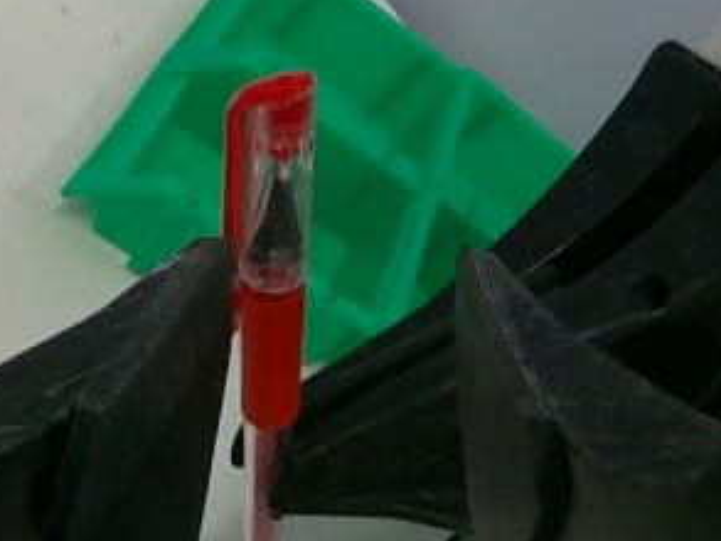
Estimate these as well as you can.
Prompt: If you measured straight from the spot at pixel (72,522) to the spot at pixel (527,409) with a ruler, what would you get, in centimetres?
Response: About 3.8cm.

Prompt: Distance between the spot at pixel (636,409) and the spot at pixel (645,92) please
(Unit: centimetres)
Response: About 13.1cm.

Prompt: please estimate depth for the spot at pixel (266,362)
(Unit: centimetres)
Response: About 16.1cm.

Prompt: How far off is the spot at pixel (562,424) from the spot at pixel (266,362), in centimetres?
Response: About 8.6cm.

